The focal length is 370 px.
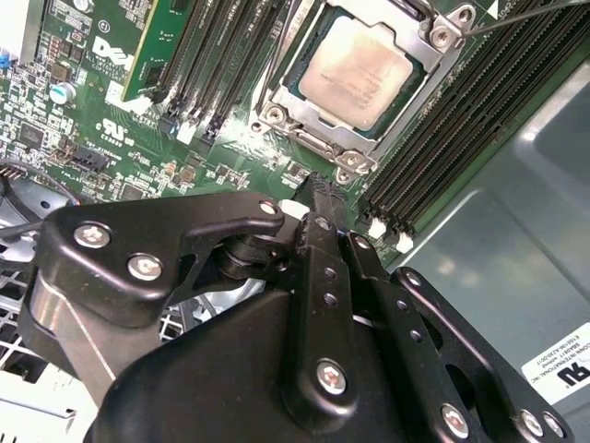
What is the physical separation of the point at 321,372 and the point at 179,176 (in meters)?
0.167

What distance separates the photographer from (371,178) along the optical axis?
0.207 metres

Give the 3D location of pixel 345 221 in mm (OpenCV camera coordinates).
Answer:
(20, 1, 142)

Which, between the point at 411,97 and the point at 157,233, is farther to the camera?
the point at 411,97

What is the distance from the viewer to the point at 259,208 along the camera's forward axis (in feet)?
0.372

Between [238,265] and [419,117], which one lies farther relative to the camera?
[419,117]

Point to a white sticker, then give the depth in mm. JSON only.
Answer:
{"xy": [563, 365], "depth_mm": 125}

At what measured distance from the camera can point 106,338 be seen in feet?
0.209

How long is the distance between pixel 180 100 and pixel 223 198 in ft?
0.313

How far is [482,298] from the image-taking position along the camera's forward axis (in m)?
0.167

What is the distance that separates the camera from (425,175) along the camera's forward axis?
0.202 meters

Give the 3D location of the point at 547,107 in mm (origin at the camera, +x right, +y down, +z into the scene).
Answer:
(128, -57, 183)

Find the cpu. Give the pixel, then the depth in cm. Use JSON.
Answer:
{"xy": [355, 79], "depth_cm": 17.0}

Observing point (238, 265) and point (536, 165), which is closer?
point (238, 265)

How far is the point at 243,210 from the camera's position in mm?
107

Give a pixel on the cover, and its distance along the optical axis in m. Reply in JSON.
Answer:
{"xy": [313, 137], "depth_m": 0.188}

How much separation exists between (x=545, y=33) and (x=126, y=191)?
0.228 metres

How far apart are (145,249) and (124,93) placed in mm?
102

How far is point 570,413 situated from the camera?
118 mm

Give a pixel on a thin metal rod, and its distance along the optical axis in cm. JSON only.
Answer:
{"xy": [516, 18], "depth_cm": 16.2}

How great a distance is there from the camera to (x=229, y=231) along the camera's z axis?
0.321ft
